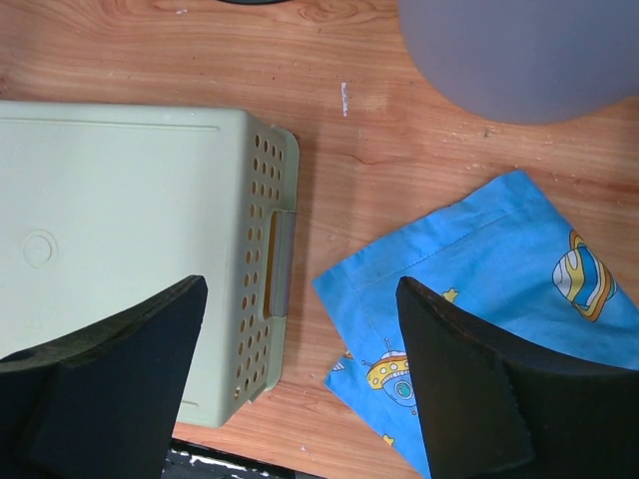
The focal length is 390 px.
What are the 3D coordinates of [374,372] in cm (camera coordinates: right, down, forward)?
(4.4, 10.2, 29.1)

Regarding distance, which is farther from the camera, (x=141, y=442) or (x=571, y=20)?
(x=571, y=20)

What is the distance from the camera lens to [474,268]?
0.263 metres

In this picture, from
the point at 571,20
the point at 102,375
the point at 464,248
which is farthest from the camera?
the point at 464,248

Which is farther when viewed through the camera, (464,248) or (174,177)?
(464,248)

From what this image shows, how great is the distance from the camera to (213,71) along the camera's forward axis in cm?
31.3

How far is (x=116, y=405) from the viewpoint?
0.085 m

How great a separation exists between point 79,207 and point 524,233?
284 mm

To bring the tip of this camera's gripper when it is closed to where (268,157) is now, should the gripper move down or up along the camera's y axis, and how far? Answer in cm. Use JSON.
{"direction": "up", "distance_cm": 7.4}

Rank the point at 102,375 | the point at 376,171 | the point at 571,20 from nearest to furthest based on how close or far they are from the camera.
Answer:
1. the point at 102,375
2. the point at 571,20
3. the point at 376,171

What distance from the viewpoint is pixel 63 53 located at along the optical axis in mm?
335

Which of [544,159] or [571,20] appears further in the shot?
[544,159]

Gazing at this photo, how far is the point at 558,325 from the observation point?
0.229 m

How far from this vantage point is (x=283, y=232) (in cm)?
28.7

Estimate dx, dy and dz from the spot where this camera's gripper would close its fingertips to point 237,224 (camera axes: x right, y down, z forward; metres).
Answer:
(-0.040, -0.027, 0.077)

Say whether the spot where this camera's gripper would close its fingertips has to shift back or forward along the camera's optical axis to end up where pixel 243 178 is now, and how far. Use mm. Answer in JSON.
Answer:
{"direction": "forward", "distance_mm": 78}

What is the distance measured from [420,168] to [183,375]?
8.79 inches

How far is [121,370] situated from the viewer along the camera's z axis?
0.087 meters

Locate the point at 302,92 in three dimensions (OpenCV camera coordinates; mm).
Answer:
(-11, -113, 301)

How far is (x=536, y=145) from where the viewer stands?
0.275 metres

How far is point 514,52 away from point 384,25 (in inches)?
5.57

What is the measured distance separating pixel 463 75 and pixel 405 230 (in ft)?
0.355

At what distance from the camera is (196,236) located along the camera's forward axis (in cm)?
22.7

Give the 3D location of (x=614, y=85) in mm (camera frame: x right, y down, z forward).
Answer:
(144, -73, 186)

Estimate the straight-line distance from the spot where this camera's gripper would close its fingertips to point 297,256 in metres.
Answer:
0.155

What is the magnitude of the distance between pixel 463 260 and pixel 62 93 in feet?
1.179

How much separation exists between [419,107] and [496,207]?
0.092m
